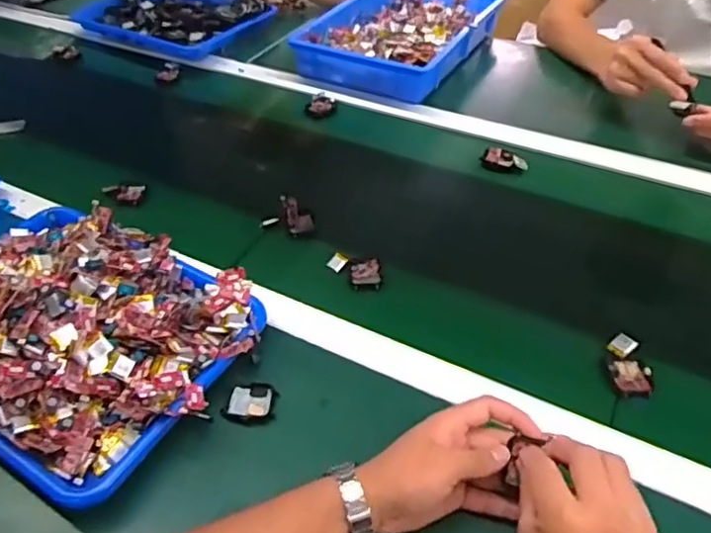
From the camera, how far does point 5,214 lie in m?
0.76

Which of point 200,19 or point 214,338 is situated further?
point 200,19

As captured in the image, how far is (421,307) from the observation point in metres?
0.66

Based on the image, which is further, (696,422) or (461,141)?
(696,422)

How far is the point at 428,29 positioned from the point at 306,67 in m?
0.23

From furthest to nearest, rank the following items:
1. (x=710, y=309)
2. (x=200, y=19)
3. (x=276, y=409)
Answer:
(x=710, y=309)
(x=200, y=19)
(x=276, y=409)

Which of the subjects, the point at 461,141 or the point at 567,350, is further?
the point at 461,141

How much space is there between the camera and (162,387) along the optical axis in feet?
1.71

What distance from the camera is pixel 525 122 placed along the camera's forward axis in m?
0.95

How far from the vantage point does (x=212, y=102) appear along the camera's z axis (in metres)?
1.02

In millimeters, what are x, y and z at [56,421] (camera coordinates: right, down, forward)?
(-249, 129, 507)

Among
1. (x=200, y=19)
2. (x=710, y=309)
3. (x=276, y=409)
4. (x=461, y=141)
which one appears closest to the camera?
(x=276, y=409)

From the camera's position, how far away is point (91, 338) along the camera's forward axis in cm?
53.4

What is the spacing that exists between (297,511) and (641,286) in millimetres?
1034

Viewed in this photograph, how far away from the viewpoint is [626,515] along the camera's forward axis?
0.39 metres

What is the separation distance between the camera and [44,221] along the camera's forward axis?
0.70 metres

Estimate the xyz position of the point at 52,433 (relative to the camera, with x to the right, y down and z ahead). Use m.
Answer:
(-0.249, 0.137, 0.500)

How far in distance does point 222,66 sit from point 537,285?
598 millimetres

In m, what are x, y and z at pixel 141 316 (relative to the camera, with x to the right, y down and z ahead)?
(-0.190, 0.045, 0.546)

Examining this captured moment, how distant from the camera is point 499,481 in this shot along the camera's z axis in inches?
18.76

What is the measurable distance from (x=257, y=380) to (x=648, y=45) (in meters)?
0.66

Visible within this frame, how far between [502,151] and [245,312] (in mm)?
423

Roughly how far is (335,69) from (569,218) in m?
0.41
